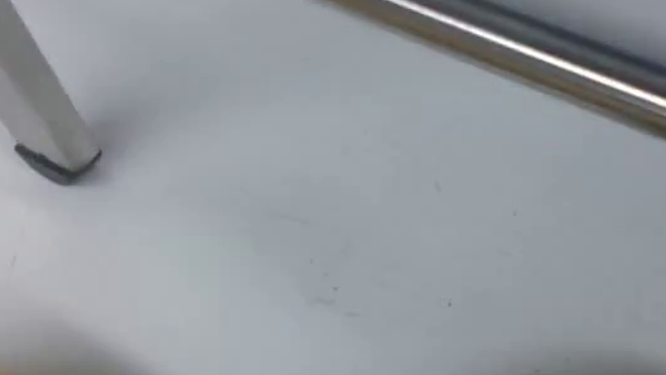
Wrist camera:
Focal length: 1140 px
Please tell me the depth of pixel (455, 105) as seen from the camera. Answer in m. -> About 0.278 metres.
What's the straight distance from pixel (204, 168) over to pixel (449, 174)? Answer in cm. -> About 6.0 centimetres.
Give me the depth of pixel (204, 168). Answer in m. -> About 0.283 metres.
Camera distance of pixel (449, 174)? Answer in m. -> About 0.266 metres.
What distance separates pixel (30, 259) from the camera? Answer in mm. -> About 277 millimetres.
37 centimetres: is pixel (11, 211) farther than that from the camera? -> No.
